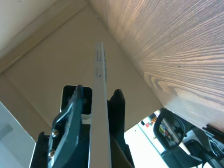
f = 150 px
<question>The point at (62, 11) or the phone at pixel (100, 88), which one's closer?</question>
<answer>phone at pixel (100, 88)</answer>
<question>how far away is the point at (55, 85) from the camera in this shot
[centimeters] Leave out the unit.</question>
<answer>80.1</answer>
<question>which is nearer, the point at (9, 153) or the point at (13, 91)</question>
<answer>point at (13, 91)</answer>
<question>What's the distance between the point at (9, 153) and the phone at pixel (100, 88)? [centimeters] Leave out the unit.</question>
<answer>244.9</answer>
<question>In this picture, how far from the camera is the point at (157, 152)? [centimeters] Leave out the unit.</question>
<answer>254.8</answer>
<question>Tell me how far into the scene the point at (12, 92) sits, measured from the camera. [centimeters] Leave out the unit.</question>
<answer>79.7</answer>
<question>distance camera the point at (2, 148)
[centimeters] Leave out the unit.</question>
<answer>187.3</answer>
